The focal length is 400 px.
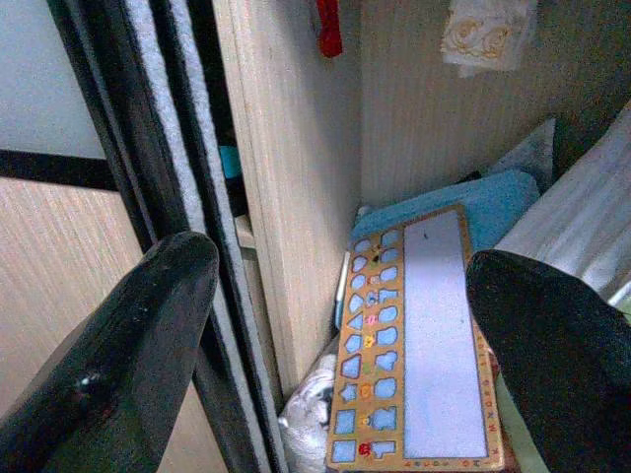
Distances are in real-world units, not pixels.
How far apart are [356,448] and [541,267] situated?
1.304ft

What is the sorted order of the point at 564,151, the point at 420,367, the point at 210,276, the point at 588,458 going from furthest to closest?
the point at 564,151
the point at 420,367
the point at 210,276
the point at 588,458

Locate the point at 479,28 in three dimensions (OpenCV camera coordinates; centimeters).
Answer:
(14.7, -19.0, 36.5)

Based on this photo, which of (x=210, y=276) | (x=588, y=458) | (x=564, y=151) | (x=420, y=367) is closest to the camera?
(x=588, y=458)

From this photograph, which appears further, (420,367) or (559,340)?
(420,367)

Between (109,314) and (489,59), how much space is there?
1.426 feet

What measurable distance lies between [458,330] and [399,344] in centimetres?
6.9

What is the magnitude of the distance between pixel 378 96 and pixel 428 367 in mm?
369

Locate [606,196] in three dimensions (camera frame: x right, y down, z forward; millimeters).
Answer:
(287, -40, 399)

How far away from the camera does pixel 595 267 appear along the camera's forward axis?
385 millimetres

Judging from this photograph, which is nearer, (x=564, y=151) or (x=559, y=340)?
(x=559, y=340)

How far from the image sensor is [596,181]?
41.2 cm

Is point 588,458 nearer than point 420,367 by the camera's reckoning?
Yes

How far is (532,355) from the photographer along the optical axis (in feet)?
0.248

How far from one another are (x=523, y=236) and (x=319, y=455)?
33.2cm

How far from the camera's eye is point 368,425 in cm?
42.5

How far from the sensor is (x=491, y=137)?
56.7cm

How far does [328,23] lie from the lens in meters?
0.349

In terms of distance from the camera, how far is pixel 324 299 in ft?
1.739

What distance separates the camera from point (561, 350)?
6.7cm

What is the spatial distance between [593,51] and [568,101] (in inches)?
2.36

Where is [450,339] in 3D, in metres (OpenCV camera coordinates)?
(0.143, 0.113, 0.440)

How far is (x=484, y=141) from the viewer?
0.572 meters
